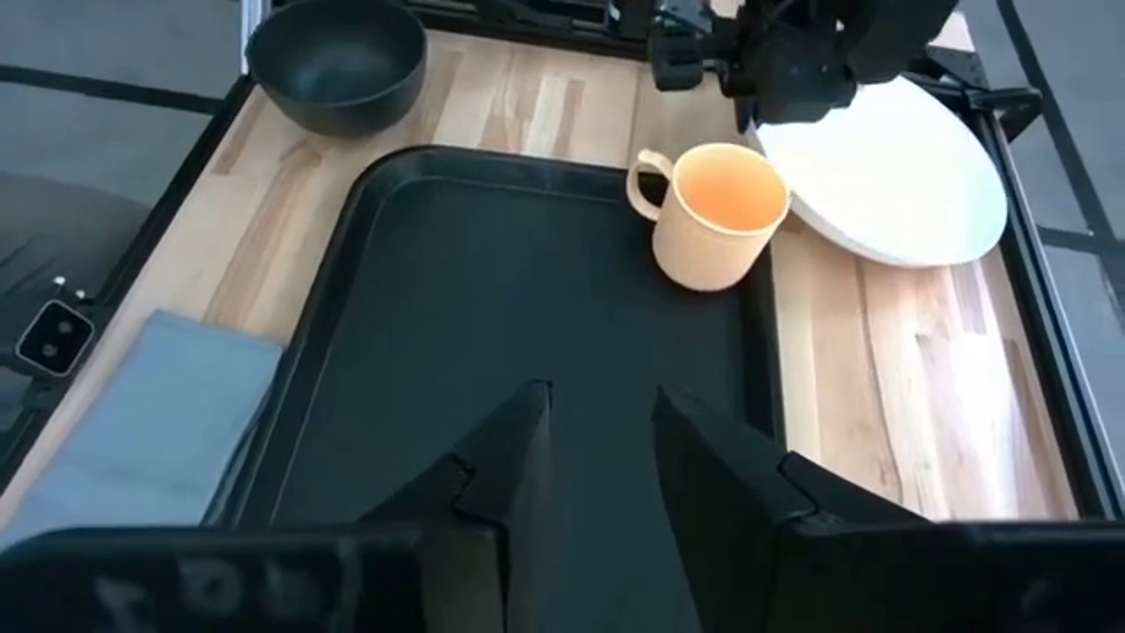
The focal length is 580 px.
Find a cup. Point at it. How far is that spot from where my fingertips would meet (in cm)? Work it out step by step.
Where the fingertips would meet: at (615, 412), depth ~ 10.9 cm
Cup: at (709, 187), depth ~ 44.7 cm
Ahead = object depth - fingertip depth = 44.7 - 10.9 = 33.8 cm
Right of the fingertips ~ 10.6 cm
Down from the fingertips ~ -11.8 cm
Straight-line distance = sqrt(ahead**2 + right**2 + down**2) = sqrt(33.8**2 + 10.6**2 + (-11.8)**2) = 37.3 cm
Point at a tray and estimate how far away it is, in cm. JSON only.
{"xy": [489, 287], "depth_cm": 46.3}
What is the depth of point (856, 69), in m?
0.356
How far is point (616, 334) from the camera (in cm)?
44.9
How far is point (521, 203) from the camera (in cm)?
50.6
